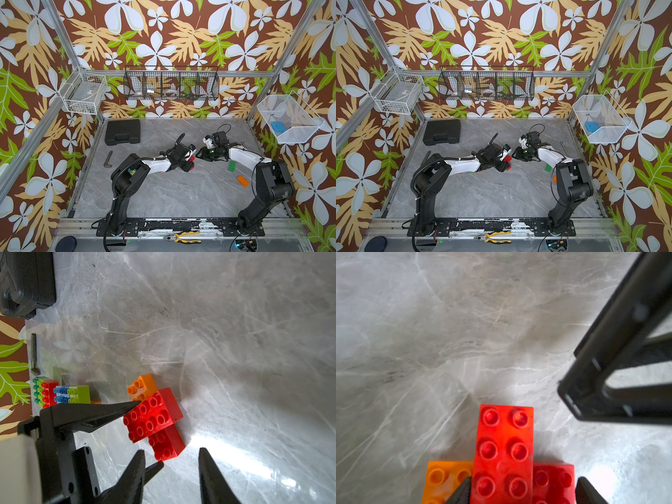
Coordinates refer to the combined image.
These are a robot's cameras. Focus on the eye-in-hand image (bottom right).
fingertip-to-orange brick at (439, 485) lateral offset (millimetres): left by 53
